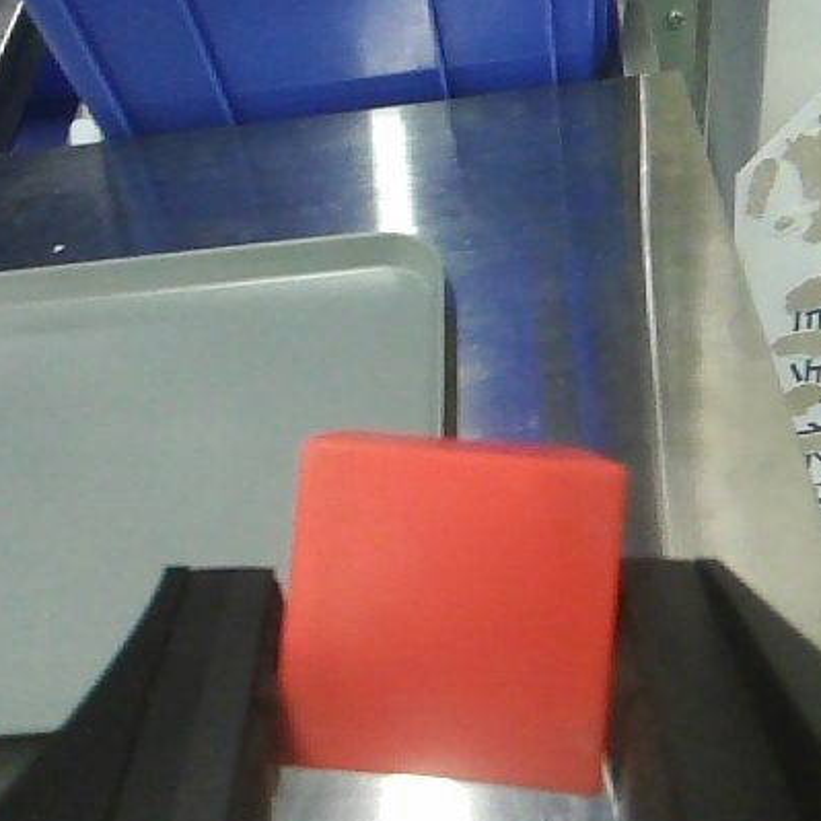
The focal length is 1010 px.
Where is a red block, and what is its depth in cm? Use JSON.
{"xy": [447, 647], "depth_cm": 10.0}
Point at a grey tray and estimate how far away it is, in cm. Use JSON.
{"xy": [9, 443], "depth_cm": 44.6}
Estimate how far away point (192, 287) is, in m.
0.490
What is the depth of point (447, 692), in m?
0.100
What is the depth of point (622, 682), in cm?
10.1
